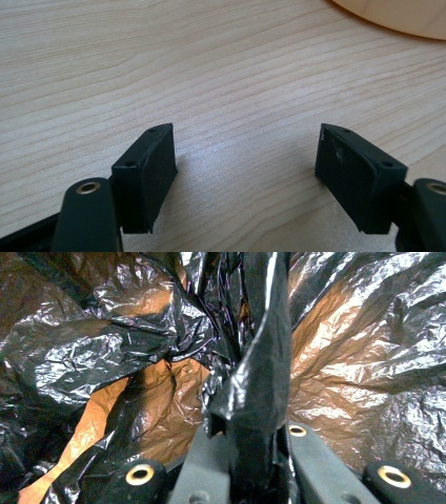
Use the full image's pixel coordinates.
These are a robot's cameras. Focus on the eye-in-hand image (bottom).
Prompt: How far is the point at (139, 464) away from the point at (199, 454) (inches)?
Response: about 0.6 inches

Prompt: So how far away from us is the point at (139, 464) in this picture (inches)?
Response: about 2.4 inches

Prompt: From where this photo was taken, how far away is the point at (199, 454) (inches)?
Response: about 2.5 inches

